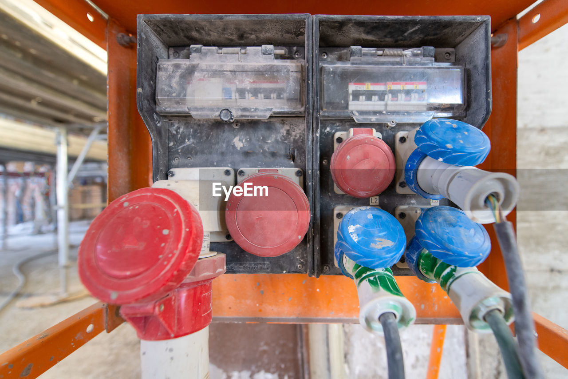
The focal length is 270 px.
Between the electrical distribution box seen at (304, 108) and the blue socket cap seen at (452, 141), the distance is 0.154 m.
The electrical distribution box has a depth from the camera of 0.313 m.
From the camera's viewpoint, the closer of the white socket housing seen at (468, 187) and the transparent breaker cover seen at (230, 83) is the white socket housing.
